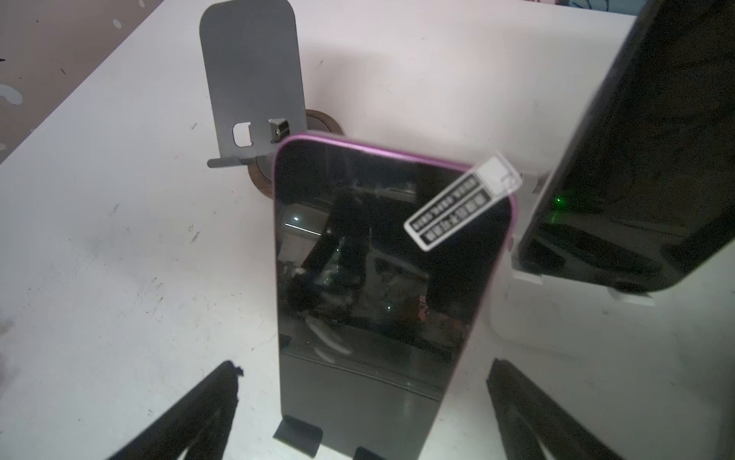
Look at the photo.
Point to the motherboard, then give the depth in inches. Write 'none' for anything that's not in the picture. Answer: none
